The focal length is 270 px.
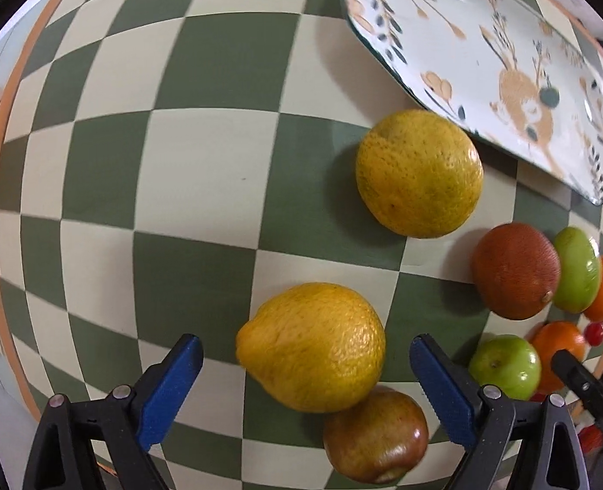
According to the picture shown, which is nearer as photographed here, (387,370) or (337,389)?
(337,389)

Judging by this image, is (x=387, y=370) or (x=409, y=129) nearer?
(x=409, y=129)

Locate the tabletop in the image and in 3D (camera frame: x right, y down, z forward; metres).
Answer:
[199, 174], at (-0.054, -0.038, 0.131)

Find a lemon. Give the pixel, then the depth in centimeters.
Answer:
(312, 347), 10.3 centimeters

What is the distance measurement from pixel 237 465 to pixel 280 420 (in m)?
0.079

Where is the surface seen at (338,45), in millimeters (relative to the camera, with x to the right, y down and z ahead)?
(21, -115, 120)

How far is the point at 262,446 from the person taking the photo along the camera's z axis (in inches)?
6.27

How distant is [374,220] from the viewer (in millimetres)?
135

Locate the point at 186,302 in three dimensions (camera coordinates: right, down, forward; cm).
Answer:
(-6.6, 3.2, 14.1)

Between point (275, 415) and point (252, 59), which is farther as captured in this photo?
point (275, 415)

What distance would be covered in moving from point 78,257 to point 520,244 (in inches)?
10.81

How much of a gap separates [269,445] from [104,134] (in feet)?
0.816

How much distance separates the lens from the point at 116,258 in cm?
13.7

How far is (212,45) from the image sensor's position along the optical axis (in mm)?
119

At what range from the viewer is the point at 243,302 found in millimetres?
141

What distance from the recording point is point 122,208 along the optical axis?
133 mm

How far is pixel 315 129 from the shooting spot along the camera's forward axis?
128 mm

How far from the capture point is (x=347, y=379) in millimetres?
101

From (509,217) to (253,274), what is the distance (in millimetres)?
165
